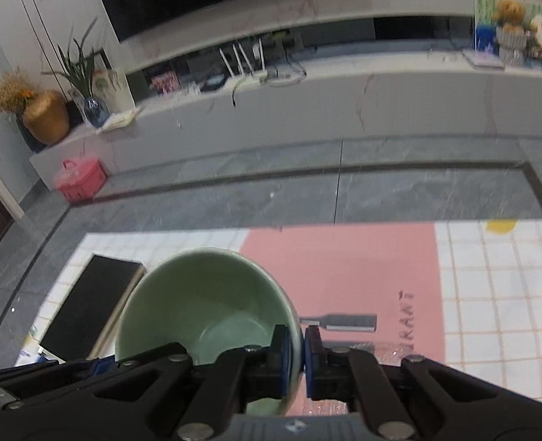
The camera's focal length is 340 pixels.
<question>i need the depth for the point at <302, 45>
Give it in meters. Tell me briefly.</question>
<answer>That's 1.4 metres.</answer>
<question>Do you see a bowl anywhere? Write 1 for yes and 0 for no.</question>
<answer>1</answer>
